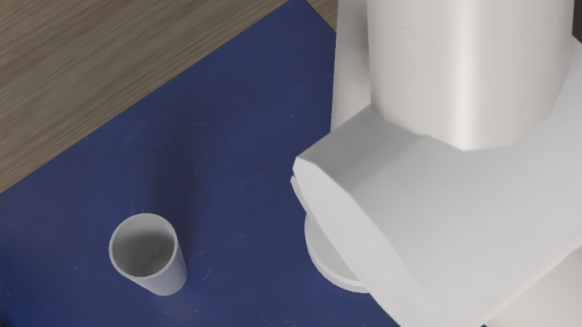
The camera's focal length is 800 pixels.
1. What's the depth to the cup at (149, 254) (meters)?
0.867 metres
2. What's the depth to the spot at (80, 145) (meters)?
0.947 metres
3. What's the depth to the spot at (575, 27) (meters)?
0.899 metres
